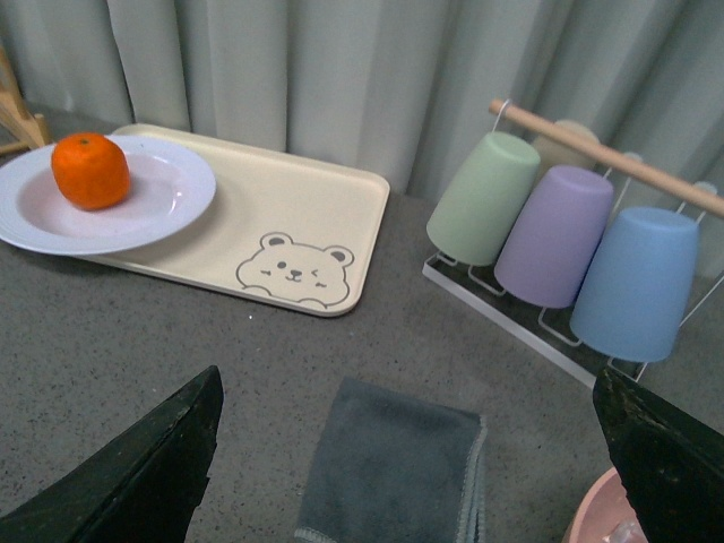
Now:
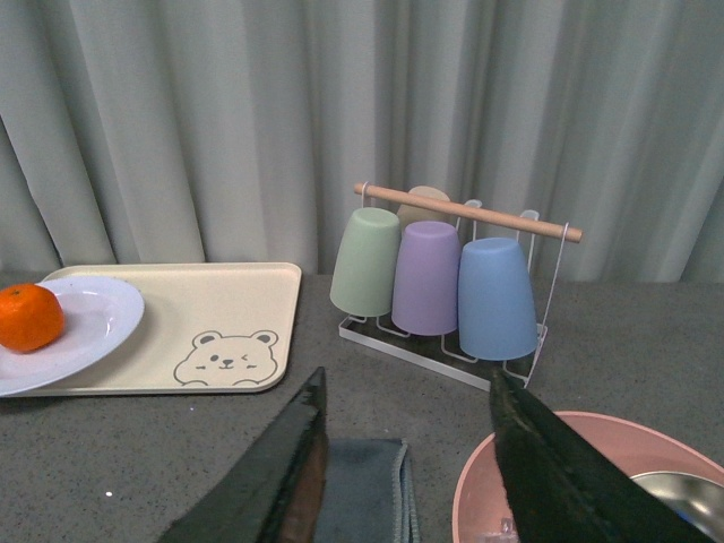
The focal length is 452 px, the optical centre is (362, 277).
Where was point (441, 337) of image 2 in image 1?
[544, 307]
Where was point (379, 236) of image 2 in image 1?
[511, 173]
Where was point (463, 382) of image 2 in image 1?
[555, 365]
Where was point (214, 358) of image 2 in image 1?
[281, 265]
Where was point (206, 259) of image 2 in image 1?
[287, 149]
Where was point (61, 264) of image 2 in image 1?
[133, 119]
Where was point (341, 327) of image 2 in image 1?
[426, 264]
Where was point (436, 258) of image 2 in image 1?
[579, 217]
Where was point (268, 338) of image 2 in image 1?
[343, 257]
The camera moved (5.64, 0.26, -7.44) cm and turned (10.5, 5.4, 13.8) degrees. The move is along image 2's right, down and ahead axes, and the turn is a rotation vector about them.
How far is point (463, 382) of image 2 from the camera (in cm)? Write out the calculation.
In image 1: (555, 365)
Lens distortion: small
Corrected for the turn = (555, 365) rotated by (-10.5, -5.4, -13.8) degrees = (539, 404)
Parallax in x = 539 - 463 = 76 px
Pixels from centre = 539 - 362 = 177 px
Depth = (focal length * move right - pixels from centre * move ahead) / parallax = (452 * 5.64 - 177 * (-7.44)) / 76 = (2549.28 - (-1316.88)) / 76 = 3866.16 / 76 = 50.9 cm
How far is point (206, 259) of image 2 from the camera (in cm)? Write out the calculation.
In image 1: (287, 149)
Lens distortion: small
Corrected for the turn = (287, 149) rotated by (-10.5, -5.4, -13.8) degrees = (227, 259)
Parallax in x = 227 - 206 = 21 px
Pixels from centre = 227 - 362 = -135 px
Depth = (focal length * move right - pixels from centre * move ahead) / parallax = (452 * 5.64 - (-135) * (-7.44)) / 21 = (2549.28 - 1004.4) / 21 = 1544.88 / 21 = 73.6 cm
